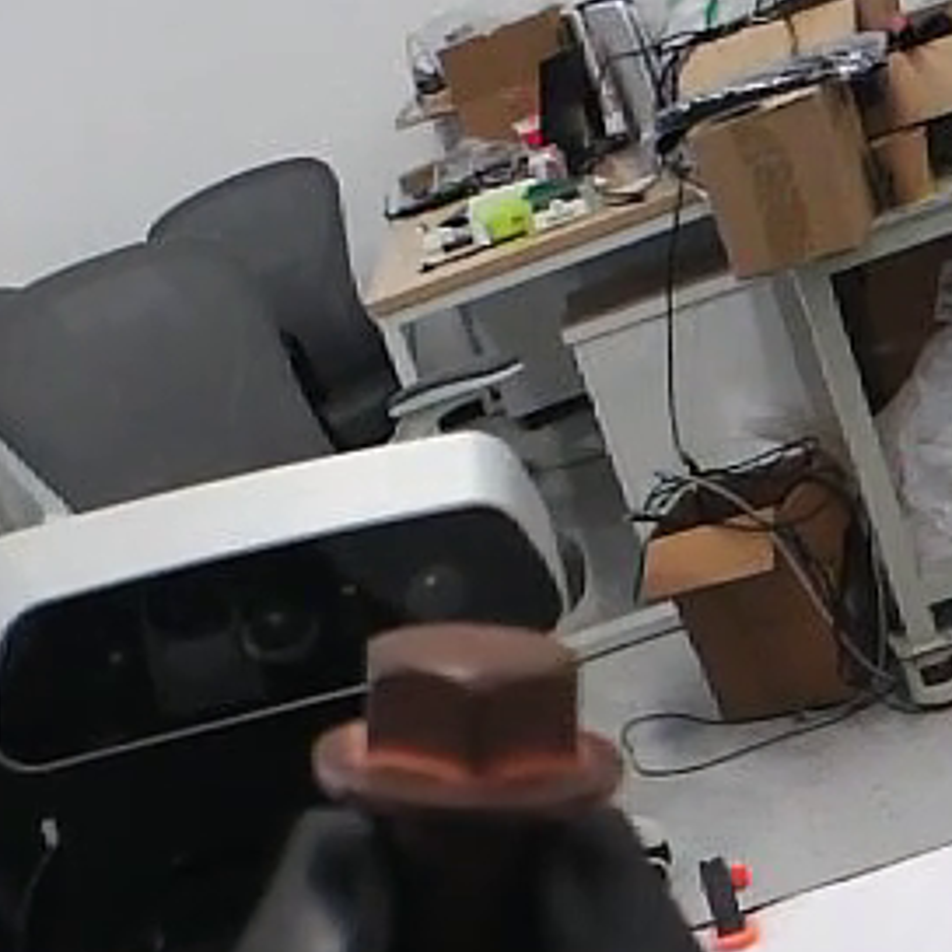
[request] If the brown cardboard box near (782, 169) were pushed to the rusty brown flanged metal bolt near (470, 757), would it move closer to the viewer or farther from the viewer? Return JSON.
[reply] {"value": "closer"}
[request] For a robot that picked up the brown cardboard box near (782, 169), which way would it carry it to reach the rusty brown flanged metal bolt, left or right in the frame? Return JSON.
[reply] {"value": "left"}
[request] Looking from the brown cardboard box near (782, 169) in the image, is the rusty brown flanged metal bolt up or down? Return JSON.
[reply] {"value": "down"}
[request] From what you can see, is the brown cardboard box near (782, 169) too wide to fit between fingers opened to 10 cm? Return JSON.
[reply] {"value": true}
